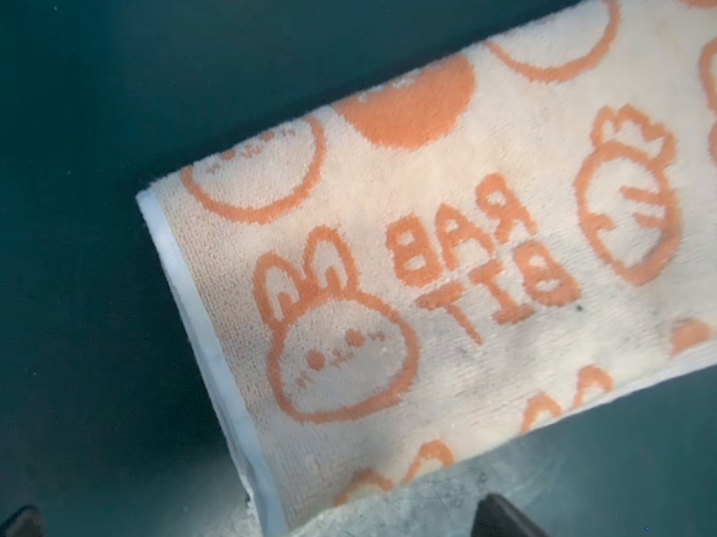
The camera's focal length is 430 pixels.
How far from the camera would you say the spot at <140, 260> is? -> 14.6cm.
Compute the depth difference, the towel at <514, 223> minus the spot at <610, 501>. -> -3.8cm.
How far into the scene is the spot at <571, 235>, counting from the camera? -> 15.6cm.
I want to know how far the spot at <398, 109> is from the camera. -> 14.6cm.
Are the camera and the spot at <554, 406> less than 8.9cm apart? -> No.
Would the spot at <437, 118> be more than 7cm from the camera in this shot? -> Yes.
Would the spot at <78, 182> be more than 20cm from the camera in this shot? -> No.
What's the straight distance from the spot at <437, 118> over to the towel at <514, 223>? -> 3.9cm.
